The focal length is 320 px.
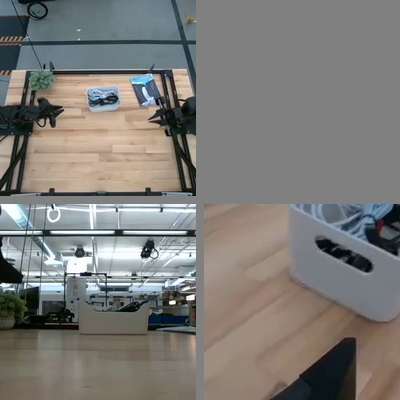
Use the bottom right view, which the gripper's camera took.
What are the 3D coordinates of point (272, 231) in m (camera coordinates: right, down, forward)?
(-0.030, -0.077, 0.358)

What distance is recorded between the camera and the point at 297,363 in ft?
0.795

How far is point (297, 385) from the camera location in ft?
0.238

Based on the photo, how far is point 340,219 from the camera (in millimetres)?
296

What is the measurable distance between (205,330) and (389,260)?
14.8 centimetres

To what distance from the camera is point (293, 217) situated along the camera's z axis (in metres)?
0.259

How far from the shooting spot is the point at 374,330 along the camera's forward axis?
0.903 ft

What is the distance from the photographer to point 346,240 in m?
0.243

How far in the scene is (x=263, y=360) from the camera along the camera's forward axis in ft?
0.789

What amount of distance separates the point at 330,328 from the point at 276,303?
52 mm

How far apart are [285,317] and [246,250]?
9.3 centimetres

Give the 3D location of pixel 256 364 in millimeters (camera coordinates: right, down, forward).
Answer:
(-32, 45, 238)

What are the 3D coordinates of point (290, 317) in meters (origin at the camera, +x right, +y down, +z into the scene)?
(-0.009, 0.013, 0.274)

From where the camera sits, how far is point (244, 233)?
0.347 meters

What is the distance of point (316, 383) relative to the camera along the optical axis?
7.2 centimetres

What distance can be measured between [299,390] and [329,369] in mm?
13

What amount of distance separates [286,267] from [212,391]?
141 millimetres

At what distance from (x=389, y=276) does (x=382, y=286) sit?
0.013 metres
